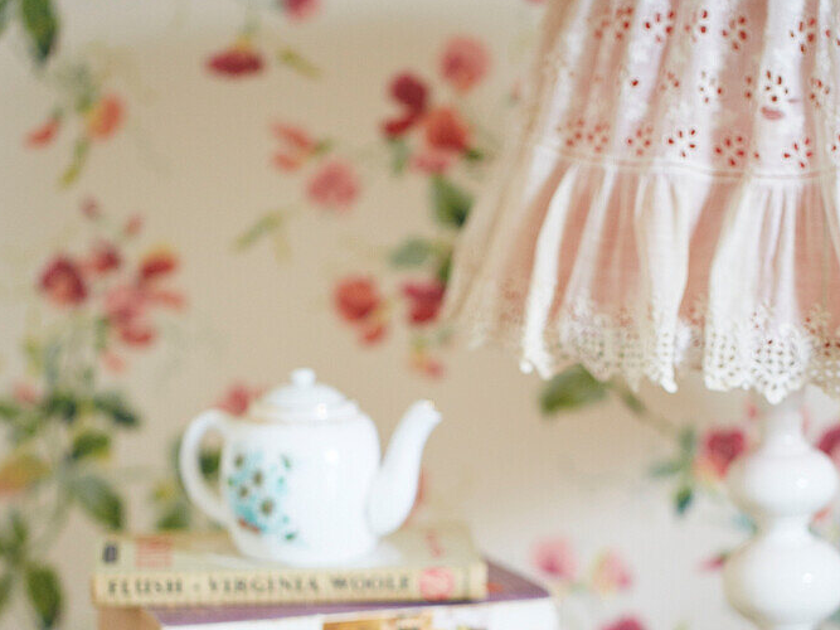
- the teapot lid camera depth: 100.4 cm
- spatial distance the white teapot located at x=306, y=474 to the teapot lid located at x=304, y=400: 4.0 cm
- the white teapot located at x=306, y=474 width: 11.3 cm
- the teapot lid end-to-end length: 4.8 cm
